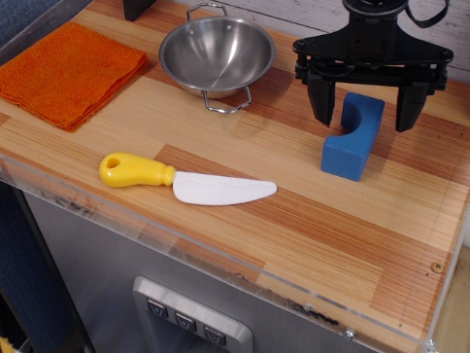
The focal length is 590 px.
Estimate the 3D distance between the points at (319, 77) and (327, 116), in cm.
3.9
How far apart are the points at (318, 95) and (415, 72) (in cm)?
6.7
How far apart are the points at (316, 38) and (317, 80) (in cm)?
2.9
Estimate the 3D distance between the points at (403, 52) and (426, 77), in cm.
2.3
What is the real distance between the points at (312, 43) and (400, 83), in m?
0.07
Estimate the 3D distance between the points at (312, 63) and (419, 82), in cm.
7.1
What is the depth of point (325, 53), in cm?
39.2
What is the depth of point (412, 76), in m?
0.40
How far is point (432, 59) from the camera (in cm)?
37.9
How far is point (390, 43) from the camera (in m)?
0.37
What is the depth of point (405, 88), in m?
0.39
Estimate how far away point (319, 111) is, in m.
0.42
